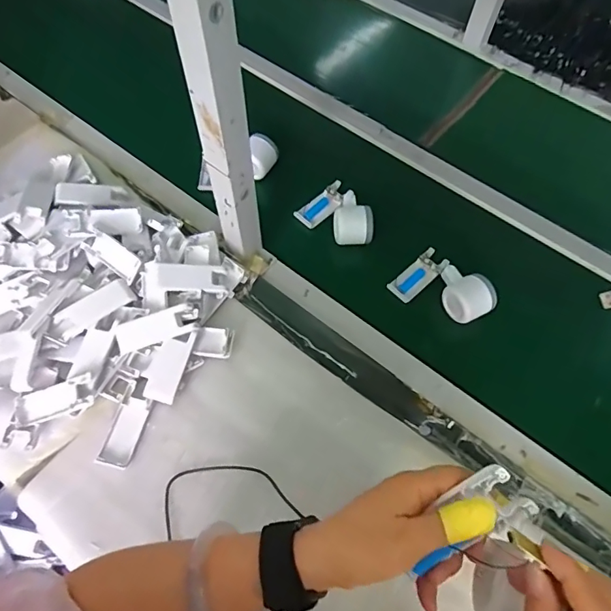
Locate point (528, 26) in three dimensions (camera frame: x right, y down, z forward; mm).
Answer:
(468, -585, 967)

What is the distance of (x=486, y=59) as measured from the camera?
0.95 metres

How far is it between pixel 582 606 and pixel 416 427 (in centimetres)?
35.2

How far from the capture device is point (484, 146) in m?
1.01

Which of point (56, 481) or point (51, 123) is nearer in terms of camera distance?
point (56, 481)

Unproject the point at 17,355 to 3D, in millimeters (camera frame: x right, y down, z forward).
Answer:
(-367, 64, 588)

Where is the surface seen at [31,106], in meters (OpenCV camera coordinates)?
(-0.510, -0.370, 0.858)

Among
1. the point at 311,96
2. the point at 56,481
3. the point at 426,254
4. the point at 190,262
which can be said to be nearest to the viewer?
the point at 56,481

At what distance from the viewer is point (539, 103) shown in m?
0.93

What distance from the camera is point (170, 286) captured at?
61.8cm

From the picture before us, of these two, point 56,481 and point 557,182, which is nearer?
point 56,481

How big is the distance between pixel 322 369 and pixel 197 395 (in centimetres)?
17.0

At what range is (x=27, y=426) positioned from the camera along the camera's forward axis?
55.5 centimetres

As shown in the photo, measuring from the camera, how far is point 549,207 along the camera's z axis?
1040 millimetres

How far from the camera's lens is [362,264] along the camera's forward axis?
2.317ft

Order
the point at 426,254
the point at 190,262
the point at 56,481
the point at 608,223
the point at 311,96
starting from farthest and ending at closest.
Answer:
the point at 608,223, the point at 311,96, the point at 426,254, the point at 190,262, the point at 56,481

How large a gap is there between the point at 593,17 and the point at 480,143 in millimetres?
332

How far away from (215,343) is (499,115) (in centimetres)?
77.6

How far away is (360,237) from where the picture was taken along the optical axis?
0.70 meters

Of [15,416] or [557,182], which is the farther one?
[557,182]

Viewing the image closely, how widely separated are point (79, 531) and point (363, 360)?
39.7cm

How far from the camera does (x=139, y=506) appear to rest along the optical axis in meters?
0.54

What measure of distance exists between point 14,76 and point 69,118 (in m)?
0.16
